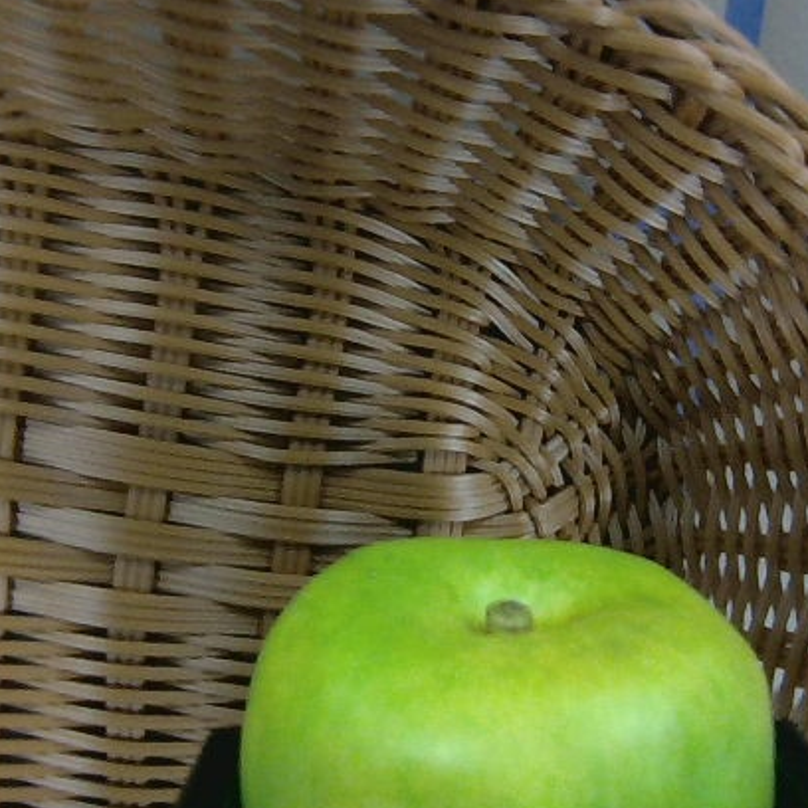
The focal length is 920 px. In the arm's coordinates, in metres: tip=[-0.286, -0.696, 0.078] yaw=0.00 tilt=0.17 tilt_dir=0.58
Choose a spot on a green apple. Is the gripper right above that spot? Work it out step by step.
Green apple: at (488, 721)
Where the gripper would land: (495, 757)
Error right in the image ≈ -0.009 m
Error up in the image ≈ 0.020 m
Image right, in the arm's axes = (cos(yaw), sin(yaw)) = (cos(0.00), sin(0.00)) = (1.000, 0.000)
Image up, in the arm's axes = (-sin(yaw), cos(yaw)) = (0.000, 1.000)
Move = error right · image right + error up · image up = -0.009 · (1.000, 0.000) + 0.020 · (0.000, 1.000) = (-0.009, 0.020) m
Goal = tip + move = (-0.286, -0.696) + (-0.009, 0.020) = (-0.295, -0.676) m
Length of the move = √((-0.009)² + 0.020²) = 0.022 m
Lined up (within 0.02 m)? 0.022 ≥ 0.02, so no
